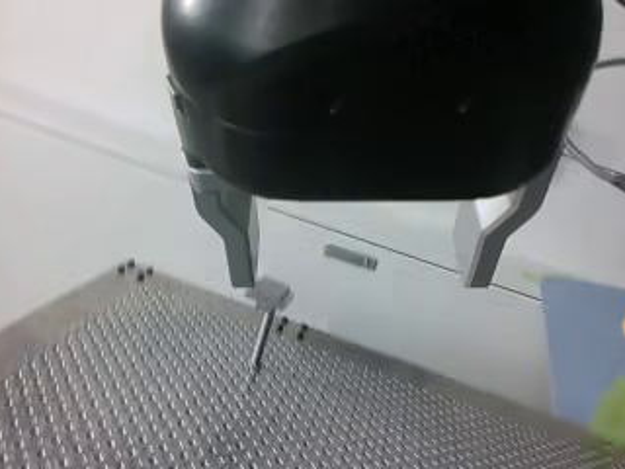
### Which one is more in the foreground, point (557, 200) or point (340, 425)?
Point (340, 425)

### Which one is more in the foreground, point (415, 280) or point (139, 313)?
Point (139, 313)

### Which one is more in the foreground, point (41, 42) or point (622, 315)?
Point (622, 315)

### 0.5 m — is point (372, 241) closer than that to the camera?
No

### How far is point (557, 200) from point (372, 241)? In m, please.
0.39 m

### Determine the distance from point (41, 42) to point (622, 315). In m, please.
1.42 m

